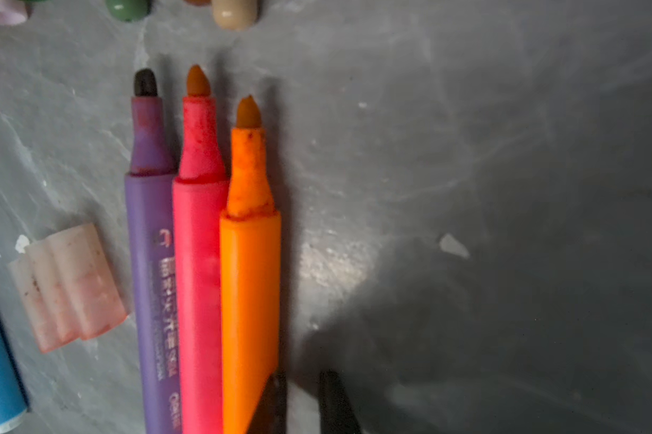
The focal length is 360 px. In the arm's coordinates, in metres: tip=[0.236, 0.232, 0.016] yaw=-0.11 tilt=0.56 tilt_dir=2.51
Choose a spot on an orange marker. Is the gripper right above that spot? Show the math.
Orange marker: pixel (250, 293)
Spot straight below the gripper: (306, 374)
Offset right in the picture: about -0.008 m
Offset up in the picture: about 0.027 m
Picture right, in the arm's axes = (cos(yaw), sin(yaw)) = (cos(-0.11), sin(-0.11)) = (0.994, -0.110)
Picture up, in the arm's axes = (-sin(yaw), cos(yaw)) = (0.110, 0.994)
Move = offset right * picture right + offset up * picture up = -0.008 * (0.994, -0.110) + 0.027 * (0.110, 0.994) = (-0.005, 0.028) m
Target = tip + move = (0.236, 0.232) + (-0.005, 0.028) = (0.231, 0.260) m
Length of the move = sqrt((-0.005)^2 + 0.028^2) = 0.028 m
Lined up (within 0.02 m)? 0.028 >= 0.02, so no
